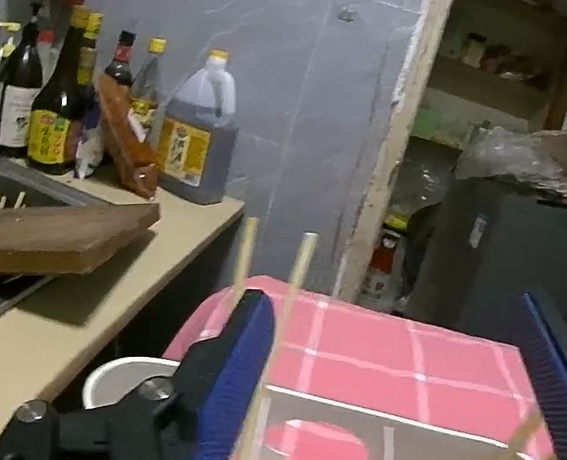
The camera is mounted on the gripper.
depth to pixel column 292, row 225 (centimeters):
87
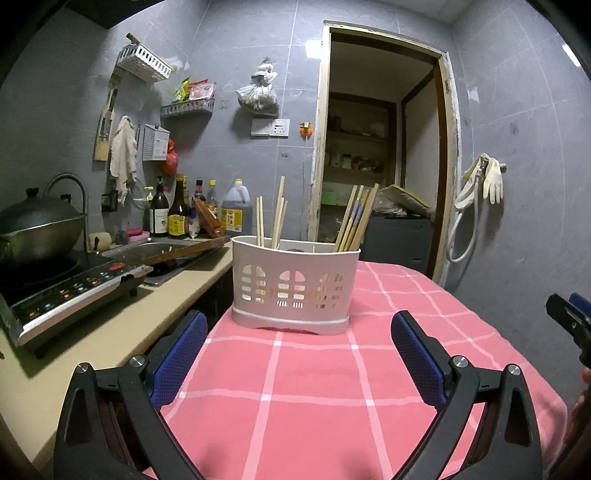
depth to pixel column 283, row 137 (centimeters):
93
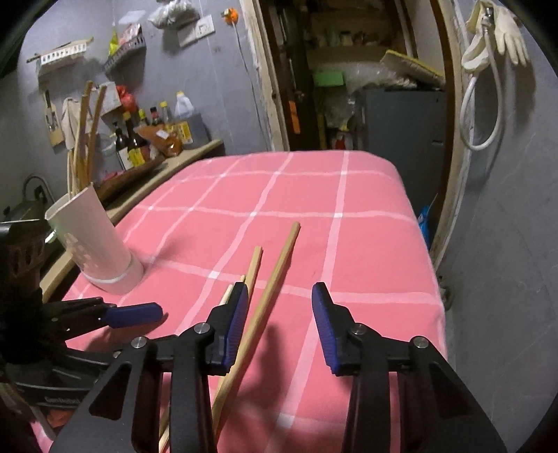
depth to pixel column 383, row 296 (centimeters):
15
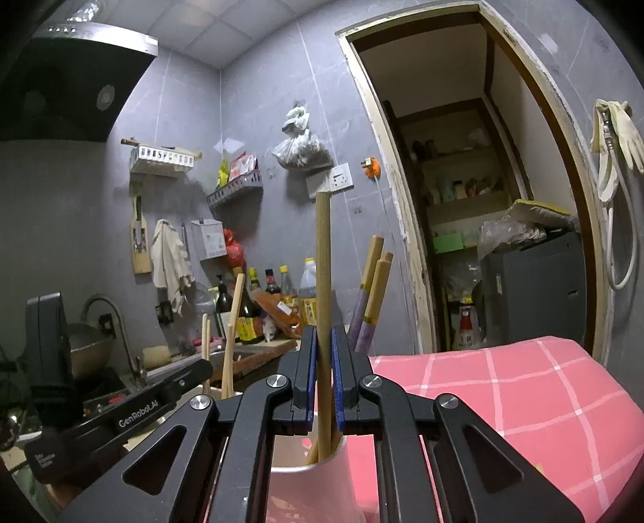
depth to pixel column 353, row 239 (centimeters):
82
